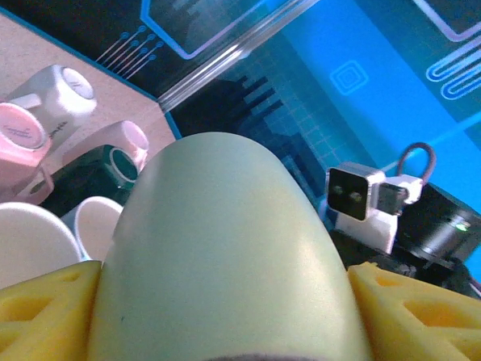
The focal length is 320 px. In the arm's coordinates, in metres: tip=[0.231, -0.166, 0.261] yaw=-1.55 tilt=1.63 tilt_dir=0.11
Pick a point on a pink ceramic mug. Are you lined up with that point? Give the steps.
Pink ceramic mug: pixel (6, 142)
Going straight down, the gripper lands at: (227, 282)
Gap right in the image: about -0.096 m
Gap up in the image: about 0.147 m
Image right, in the arm's axes = (cos(yaw), sin(yaw)) = (cos(-1.55), sin(-1.55)) = (0.021, -1.000)
Image up, in the arm's axes = (-sin(yaw), cos(yaw)) = (1.000, 0.021)
Move = gap right * image right + gap up * image up = -0.096 * (0.021, -1.000) + 0.147 * (1.000, 0.021) = (0.145, 0.099) m
New position = tip + move = (0.231, -0.166) + (0.145, 0.099) = (0.376, -0.067) m
Distance to move = sqrt(0.145^2 + 0.099^2) = 0.176 m
Lined up (within 0.02 m)? 0.176 >= 0.02, so no
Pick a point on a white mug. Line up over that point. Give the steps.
White mug: pixel (92, 220)
Going straight down, the gripper lands at: (227, 282)
Gap right in the image: about -0.003 m
Gap up in the image: about 0.182 m
Image right, in the arm's axes = (cos(yaw), sin(yaw)) = (cos(-1.55), sin(-1.55)) = (0.021, -1.000)
Image up, in the arm's axes = (-sin(yaw), cos(yaw)) = (1.000, 0.021)
Move = gap right * image right + gap up * image up = -0.003 * (0.021, -1.000) + 0.182 * (1.000, 0.021) = (0.182, 0.007) m
New position = tip + move = (0.231, -0.166) + (0.182, 0.007) = (0.413, -0.159) m
Distance to move = sqrt(0.182^2 + 0.007^2) = 0.182 m
Already lined up (within 0.02 m)? 0.182 >= 0.02, so no
